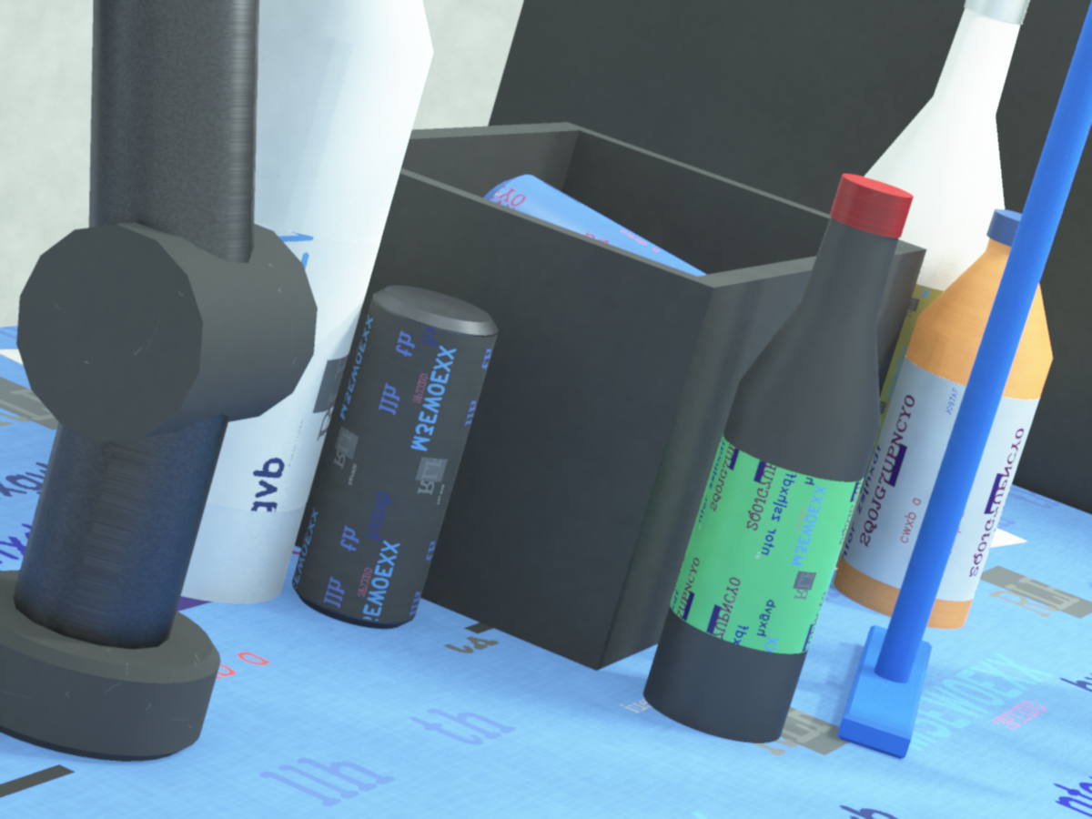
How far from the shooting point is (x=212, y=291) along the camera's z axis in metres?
1.121

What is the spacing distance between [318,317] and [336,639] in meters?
0.130

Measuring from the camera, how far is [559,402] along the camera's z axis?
1411mm

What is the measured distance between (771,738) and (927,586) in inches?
5.06

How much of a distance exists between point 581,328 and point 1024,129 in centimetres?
67.9

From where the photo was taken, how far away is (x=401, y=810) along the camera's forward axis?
1.190m

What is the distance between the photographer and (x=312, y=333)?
3.871ft

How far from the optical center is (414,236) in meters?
1.429

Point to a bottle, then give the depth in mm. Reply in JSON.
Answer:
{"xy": [927, 436], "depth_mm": 1625}

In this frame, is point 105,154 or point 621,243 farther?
point 621,243

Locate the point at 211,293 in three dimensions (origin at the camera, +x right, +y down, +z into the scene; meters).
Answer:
(-0.111, -0.038, 1.120)

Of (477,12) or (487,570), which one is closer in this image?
(487,570)

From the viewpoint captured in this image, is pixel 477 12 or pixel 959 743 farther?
pixel 477 12

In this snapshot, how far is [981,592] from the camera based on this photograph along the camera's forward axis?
1.742 metres

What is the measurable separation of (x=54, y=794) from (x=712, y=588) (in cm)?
35.0

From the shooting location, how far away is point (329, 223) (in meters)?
1.326

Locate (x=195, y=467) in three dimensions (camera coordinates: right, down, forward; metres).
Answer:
(-0.120, 0.020, 1.155)

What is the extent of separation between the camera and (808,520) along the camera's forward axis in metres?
1.358
